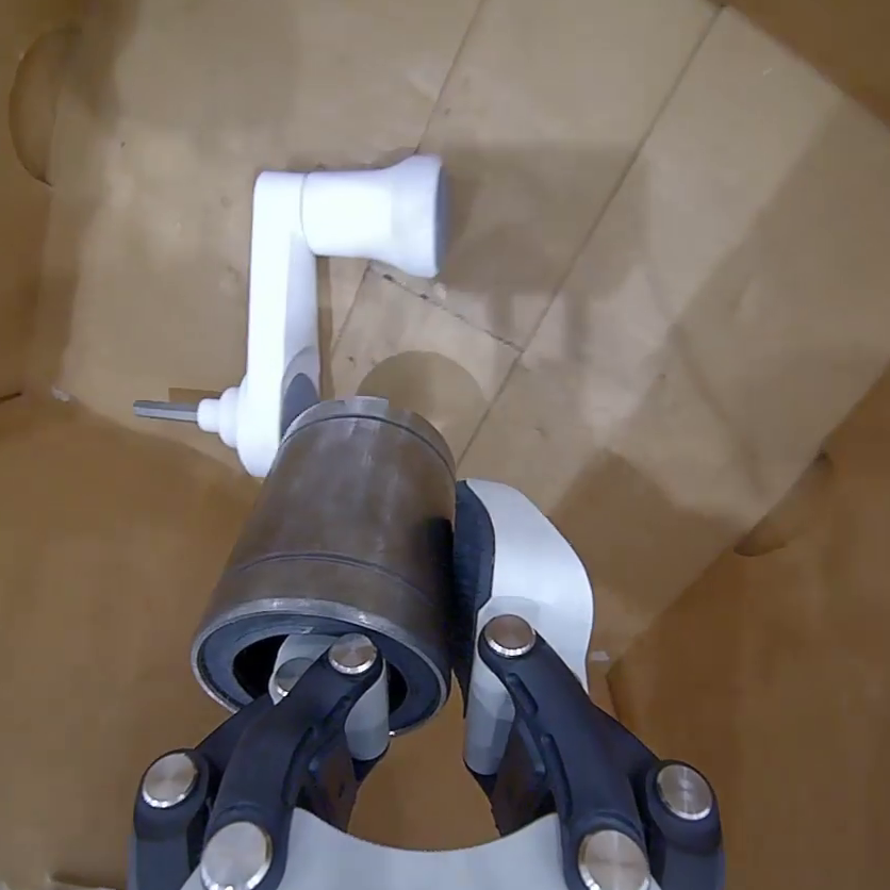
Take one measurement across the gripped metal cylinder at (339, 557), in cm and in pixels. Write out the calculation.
Real span: about 4.3 cm
Endpoints: (238, 542), (450, 574)
Span in the image = sqrt((450 - 238)^2 + (574 - 542)^2) = 214 px
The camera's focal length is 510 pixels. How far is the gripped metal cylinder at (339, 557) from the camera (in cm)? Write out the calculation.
Distance = focal length * real span / span in the image = 510 * 4.3 / 214 = 10.2 cm
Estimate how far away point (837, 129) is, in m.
0.14
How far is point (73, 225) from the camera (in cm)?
17.1
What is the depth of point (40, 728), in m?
0.12
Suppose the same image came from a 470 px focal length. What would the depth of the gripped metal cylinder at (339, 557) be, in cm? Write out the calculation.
Distance = focal length * real span / span in the image = 470 * 4.3 / 214 = 9.4 cm
